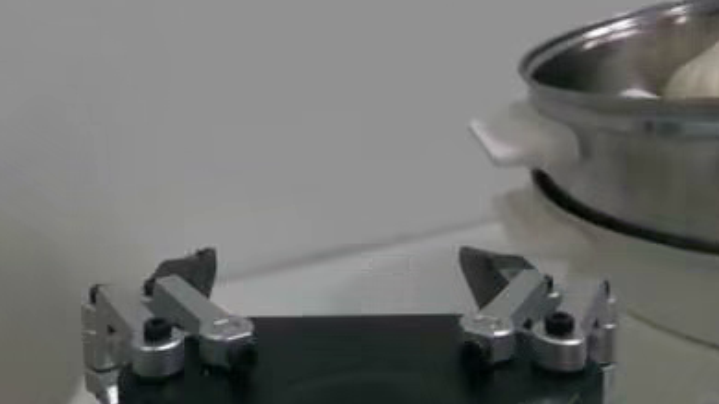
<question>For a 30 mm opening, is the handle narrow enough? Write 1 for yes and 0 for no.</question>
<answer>0</answer>
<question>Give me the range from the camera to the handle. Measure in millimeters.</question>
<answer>337 mm</answer>
